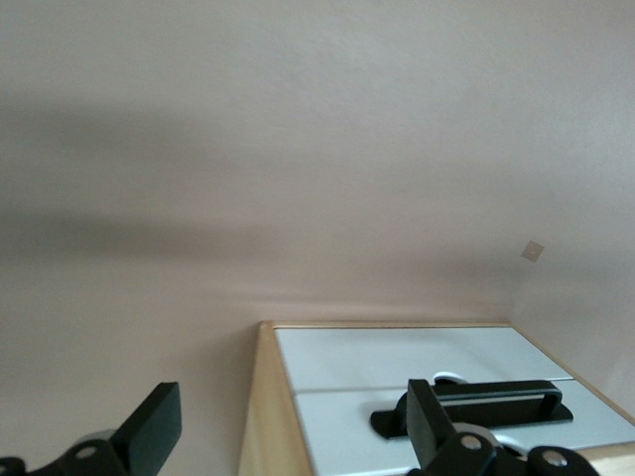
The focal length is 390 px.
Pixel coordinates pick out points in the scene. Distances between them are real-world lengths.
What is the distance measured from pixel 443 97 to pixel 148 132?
0.276 m

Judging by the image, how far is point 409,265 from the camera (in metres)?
0.444

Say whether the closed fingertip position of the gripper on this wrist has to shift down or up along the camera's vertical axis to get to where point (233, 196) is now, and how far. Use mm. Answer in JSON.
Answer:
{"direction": "up", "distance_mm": 105}

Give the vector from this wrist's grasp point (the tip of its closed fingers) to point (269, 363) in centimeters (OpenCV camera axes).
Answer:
(-3.8, 5.3, 19.9)

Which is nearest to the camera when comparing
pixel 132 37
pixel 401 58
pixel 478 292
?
pixel 132 37

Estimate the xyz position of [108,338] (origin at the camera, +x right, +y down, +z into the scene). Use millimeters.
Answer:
(-210, 96, 378)

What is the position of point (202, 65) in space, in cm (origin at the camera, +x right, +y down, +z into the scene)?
(-9.6, -14.4, 31.2)

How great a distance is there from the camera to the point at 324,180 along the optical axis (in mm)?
378

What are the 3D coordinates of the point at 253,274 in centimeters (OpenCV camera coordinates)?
(-6.9, 3.3, 39.5)

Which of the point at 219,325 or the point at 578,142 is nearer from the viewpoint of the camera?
the point at 219,325

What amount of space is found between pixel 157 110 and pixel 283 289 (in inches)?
8.20

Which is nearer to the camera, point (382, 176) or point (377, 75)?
point (377, 75)

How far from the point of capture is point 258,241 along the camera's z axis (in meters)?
0.383

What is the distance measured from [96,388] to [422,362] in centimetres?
34.0

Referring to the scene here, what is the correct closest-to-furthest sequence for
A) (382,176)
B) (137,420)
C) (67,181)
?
(137,420) → (67,181) → (382,176)

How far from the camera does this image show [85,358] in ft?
1.245

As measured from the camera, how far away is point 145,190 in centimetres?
33.6

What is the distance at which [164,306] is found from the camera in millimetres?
382

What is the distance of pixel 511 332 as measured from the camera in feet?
1.648

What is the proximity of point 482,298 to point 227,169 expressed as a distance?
359mm

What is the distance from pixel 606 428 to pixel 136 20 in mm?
531

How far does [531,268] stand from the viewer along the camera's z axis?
49.9 cm

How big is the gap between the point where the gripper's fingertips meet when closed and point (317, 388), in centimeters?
18.2

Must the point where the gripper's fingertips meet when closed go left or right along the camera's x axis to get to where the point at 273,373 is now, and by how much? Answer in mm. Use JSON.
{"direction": "left", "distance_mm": 33}

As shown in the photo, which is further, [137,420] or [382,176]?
[382,176]

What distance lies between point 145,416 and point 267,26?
11.90 inches

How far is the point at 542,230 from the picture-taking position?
48.0 centimetres
